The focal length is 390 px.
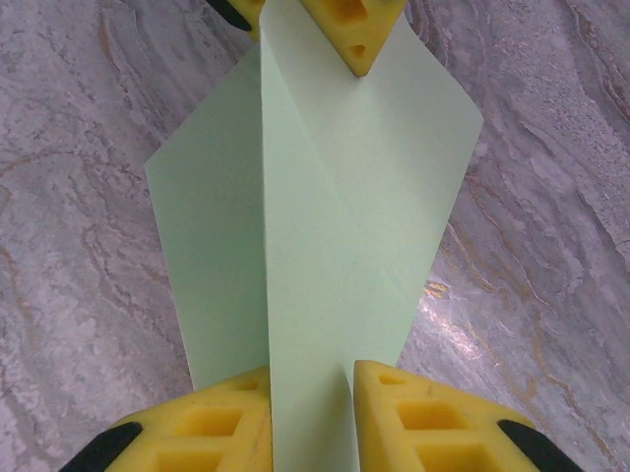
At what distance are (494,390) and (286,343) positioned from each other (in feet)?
0.273

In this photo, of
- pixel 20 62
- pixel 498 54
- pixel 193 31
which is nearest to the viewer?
pixel 20 62

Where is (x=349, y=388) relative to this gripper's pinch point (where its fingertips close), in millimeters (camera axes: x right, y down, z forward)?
(7, 3, 3)

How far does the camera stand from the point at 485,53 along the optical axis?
0.190 meters

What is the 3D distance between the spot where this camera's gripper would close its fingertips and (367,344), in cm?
2.1

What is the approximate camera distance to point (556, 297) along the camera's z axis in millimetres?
149

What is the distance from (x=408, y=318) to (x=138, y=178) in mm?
97

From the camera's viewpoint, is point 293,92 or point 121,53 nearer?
point 293,92

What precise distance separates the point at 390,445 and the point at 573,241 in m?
0.146

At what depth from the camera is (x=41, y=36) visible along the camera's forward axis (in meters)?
0.126

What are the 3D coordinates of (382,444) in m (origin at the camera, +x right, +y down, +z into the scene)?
(0.010, 0.033, 0.060)

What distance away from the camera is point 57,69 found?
0.124m

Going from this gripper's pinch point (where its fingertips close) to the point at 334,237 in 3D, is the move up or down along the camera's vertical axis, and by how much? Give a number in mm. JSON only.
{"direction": "up", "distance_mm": 35}

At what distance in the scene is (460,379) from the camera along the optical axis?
125 millimetres

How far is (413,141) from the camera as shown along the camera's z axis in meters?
0.138

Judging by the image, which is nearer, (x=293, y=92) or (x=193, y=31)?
(x=293, y=92)

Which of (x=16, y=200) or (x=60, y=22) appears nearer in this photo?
(x=16, y=200)

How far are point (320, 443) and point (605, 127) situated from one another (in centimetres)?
21.2

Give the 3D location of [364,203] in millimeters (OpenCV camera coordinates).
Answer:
(15, -10, 118)

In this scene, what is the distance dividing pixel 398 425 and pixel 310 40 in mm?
94

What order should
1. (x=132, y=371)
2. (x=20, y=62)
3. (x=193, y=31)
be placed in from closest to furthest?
(x=132, y=371)
(x=20, y=62)
(x=193, y=31)

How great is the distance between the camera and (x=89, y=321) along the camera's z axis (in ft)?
0.333

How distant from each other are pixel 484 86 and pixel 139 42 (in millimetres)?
150

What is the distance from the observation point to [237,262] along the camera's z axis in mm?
109

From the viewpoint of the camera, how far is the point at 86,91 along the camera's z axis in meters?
0.124

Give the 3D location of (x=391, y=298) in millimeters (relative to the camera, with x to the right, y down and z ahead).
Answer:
(24, 20, 121)

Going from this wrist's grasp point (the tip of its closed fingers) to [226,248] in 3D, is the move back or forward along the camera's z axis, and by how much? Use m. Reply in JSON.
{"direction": "forward", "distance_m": 0.017}
